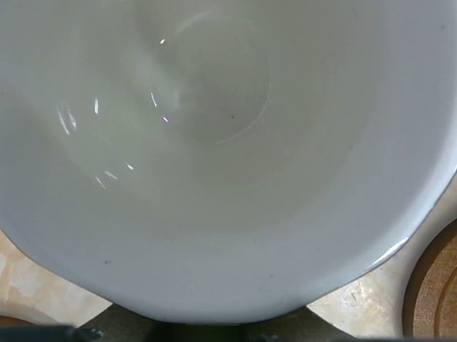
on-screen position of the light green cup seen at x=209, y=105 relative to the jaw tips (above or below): above
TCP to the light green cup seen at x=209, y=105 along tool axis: 1.8 cm
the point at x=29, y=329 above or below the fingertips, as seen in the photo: below
